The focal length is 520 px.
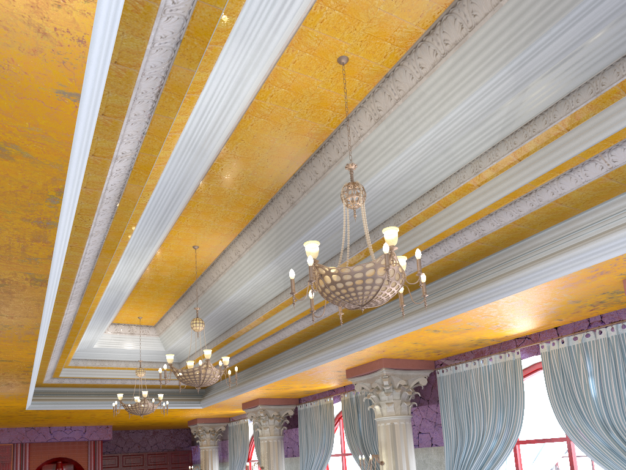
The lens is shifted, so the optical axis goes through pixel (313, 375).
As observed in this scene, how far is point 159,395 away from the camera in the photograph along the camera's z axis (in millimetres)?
10929

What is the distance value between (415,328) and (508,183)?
2219mm

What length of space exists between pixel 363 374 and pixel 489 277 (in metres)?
3.53

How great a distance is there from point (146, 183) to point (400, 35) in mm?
2308

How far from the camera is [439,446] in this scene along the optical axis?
8.47 m

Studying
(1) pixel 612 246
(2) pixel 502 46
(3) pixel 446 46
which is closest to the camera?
(2) pixel 502 46

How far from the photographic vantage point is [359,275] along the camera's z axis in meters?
3.63

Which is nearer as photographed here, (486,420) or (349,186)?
(349,186)

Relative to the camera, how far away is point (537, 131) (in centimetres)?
401

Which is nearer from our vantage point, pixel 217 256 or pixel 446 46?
pixel 446 46

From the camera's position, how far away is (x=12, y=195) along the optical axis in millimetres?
2753

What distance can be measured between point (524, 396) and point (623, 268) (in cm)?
337

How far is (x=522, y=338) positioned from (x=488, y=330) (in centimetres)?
79

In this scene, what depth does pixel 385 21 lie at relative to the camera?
12.7ft

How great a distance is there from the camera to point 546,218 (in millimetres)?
4745

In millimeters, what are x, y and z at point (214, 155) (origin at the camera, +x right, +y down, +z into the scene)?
(-950, -2117, 5039)

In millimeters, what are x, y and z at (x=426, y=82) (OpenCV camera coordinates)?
(910, -2354, 4202)

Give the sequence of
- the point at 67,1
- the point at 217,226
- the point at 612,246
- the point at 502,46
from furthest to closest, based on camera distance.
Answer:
1. the point at 217,226
2. the point at 612,246
3. the point at 502,46
4. the point at 67,1

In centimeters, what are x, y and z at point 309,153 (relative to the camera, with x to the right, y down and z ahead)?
(-4, -233, 550)

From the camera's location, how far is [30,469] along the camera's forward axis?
52.0 feet

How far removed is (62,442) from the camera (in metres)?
16.4

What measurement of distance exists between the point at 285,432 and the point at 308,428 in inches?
56.4

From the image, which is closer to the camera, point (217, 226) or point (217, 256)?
point (217, 226)
